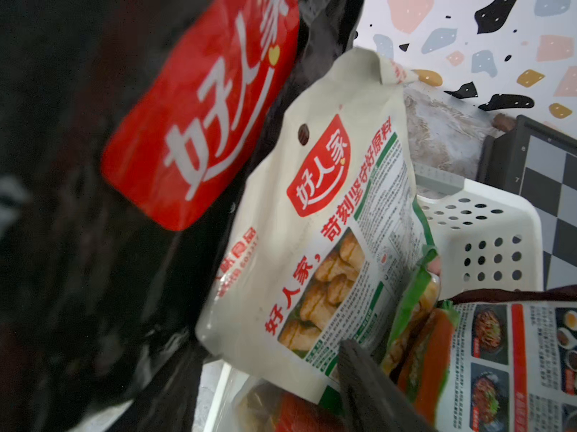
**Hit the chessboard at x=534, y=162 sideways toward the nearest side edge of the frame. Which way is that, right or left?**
Right

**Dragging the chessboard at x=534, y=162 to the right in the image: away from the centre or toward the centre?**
Away from the centre

